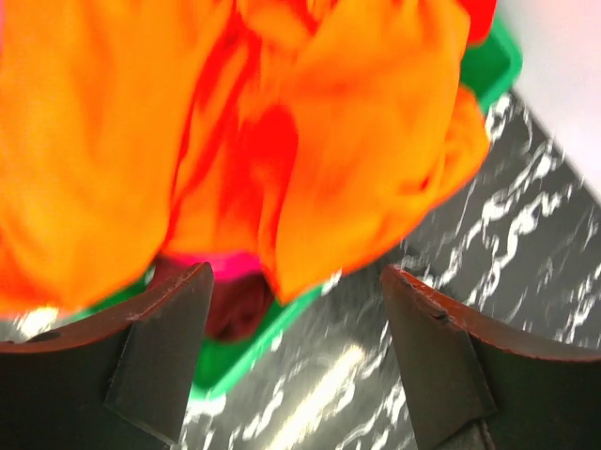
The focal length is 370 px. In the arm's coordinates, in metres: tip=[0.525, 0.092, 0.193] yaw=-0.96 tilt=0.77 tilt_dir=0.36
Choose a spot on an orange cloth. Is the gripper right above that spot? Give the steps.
Orange cloth: at (255, 130)
Spot straight below the gripper: (277, 254)
Offset right in the picture ≈ -0.009 m
Offset up in the picture ≈ 0.065 m
Picture right, in the arm's axes = (cos(yaw), sin(yaw)) = (cos(-0.96), sin(-0.96)) = (0.574, -0.819)
Picture up, in the arm's axes = (-sin(yaw), cos(yaw)) = (0.819, 0.574)
Move = offset right · picture right + offset up · picture up = -0.009 · (0.574, -0.819) + 0.065 · (0.819, 0.574) = (0.048, 0.045) m
New position = tip + move = (0.525, 0.092) + (0.048, 0.045) = (0.573, 0.137) m
Length of the move = √(0.048² + 0.045²) = 0.066 m
Lined up (within 0.02 m)? 0.066 ≥ 0.02, so no
